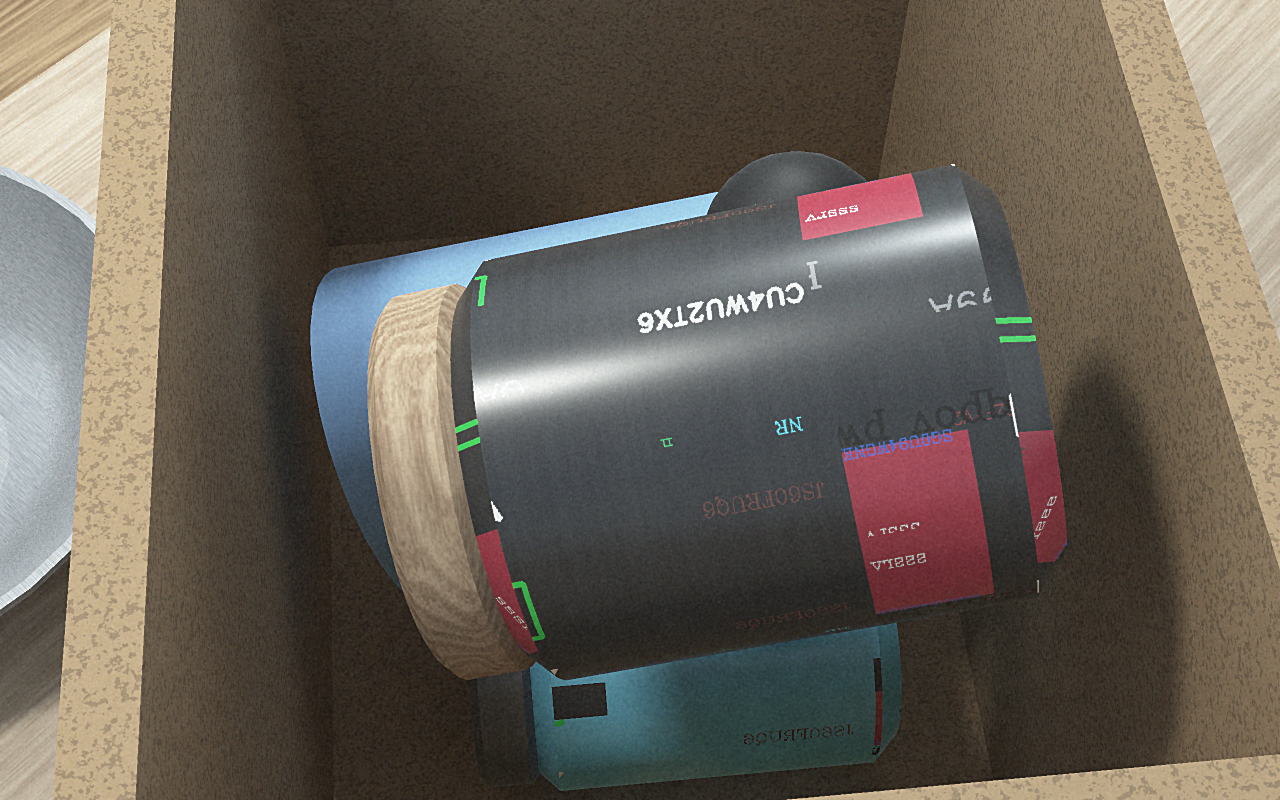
Operator: From the camera's point of view, which is nearer: point (122,52) or the jar seen at (719,433)?
A. the jar seen at (719,433) B. point (122,52)
Robot: A.
Operator: From the camera's point of view, which is nearer: point (1101,419) or point (293,21)?
A. point (293,21) B. point (1101,419)
Robot: B.
Operator: From the camera's point of view, which is nearer: point (1106,478) or point (1202,536)?
A. point (1106,478) B. point (1202,536)
Robot: B.
Operator: Guess how far point (209,554) is from the lens.
A. 0.35 meters B. 0.20 meters
Robot: A.
Operator: How much distance separates the camera from point (550,580)?
A. 0.45 meters B. 0.66 meters C. 0.31 meters
Robot: C.
Operator: How much is the distance from the jar seen at (719,433) to point (1106,478)?
A. 0.11 meters B. 0.24 meters
Robot: A.
Operator: What's the 3D distance point (1202,536) to point (293,21)?
A. 0.30 meters B. 0.16 meters
Robot: A.
Operator: What is the Euclidean distance between point (122,52) and point (209,554)?
A. 0.03 meters B. 0.10 meters C. 0.04 meters D. 0.06 meters
Robot: B.
